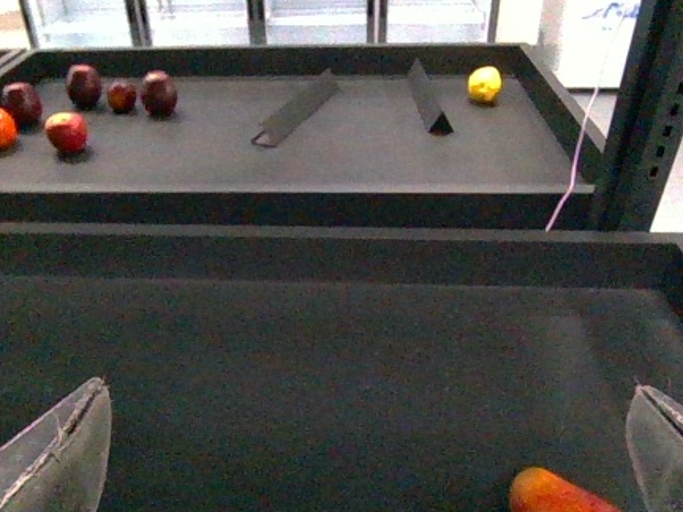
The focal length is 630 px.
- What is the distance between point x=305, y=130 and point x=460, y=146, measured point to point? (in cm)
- 30.3 centimeters
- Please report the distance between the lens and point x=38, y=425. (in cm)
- 8.1 centimeters
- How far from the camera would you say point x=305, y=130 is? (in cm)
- 125.0 centimeters
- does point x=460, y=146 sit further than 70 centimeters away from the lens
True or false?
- true
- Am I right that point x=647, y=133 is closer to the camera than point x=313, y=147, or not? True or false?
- true
